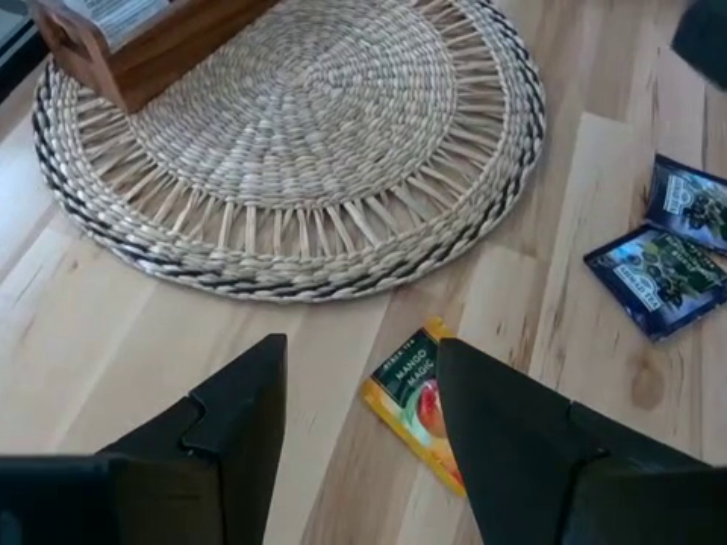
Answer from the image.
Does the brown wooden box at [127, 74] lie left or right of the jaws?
Left

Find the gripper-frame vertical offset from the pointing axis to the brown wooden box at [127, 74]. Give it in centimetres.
Up: 7.2 cm

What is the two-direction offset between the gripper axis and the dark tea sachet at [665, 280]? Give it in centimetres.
Right: 20.0 cm, down: 5.0 cm

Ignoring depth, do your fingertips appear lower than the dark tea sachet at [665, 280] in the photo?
Yes

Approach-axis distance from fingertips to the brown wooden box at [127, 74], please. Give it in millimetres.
263 mm

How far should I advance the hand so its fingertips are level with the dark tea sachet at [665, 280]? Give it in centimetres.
18.8 cm

